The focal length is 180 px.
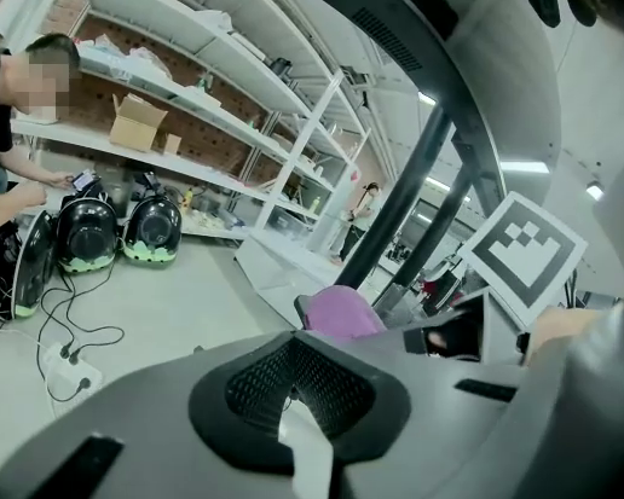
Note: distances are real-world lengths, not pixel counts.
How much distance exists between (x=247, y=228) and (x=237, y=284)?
721 mm

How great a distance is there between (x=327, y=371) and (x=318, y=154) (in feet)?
9.506

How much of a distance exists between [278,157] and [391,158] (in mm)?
3360

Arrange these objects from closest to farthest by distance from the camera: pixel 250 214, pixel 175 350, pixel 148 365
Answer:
pixel 148 365 → pixel 175 350 → pixel 250 214

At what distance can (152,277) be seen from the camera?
0.801 meters

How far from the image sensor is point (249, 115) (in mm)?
1559

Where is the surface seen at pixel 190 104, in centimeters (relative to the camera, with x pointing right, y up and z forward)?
(-88.5, 110.9, 95.8)

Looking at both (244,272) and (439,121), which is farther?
(244,272)

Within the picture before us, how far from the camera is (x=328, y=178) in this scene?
2.487 m

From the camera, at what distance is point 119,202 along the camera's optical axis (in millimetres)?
700

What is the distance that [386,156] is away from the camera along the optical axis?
13.429 ft

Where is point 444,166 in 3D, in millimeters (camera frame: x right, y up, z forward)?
(2851, 1716, 3290)

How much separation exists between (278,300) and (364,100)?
262.5 centimetres

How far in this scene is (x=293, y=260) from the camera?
1192mm

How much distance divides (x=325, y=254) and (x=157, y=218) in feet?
9.510

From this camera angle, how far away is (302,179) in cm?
264.5

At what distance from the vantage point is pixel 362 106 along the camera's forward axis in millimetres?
2018

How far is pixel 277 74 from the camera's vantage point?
103.5 centimetres

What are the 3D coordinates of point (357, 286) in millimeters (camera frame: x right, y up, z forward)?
(98, -80, 387)

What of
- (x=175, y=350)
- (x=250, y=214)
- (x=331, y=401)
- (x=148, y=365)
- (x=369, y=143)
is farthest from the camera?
(x=369, y=143)

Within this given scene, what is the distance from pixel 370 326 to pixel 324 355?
4.50 inches

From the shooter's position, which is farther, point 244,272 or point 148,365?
point 244,272

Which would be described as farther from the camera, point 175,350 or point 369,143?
point 369,143
